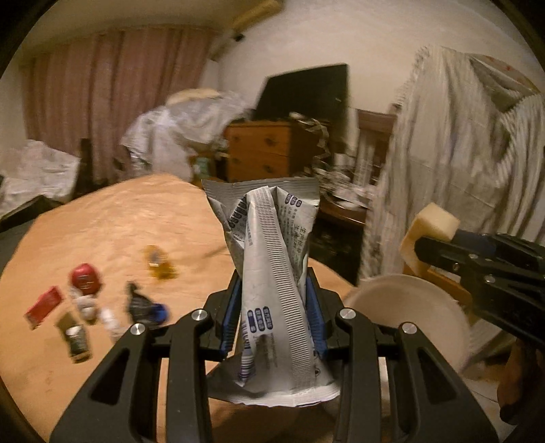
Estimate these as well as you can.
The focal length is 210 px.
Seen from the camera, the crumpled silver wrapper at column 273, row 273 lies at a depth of 9.0 centimeters.
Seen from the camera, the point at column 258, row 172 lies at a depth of 151.9 centimeters.
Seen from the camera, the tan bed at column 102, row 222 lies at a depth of 62.9 centimeters.
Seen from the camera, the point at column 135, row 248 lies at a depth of 48.0 centimeters.
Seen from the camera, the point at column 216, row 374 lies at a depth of 7.2 centimeters.
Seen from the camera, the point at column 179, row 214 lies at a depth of 67.7 centimeters.
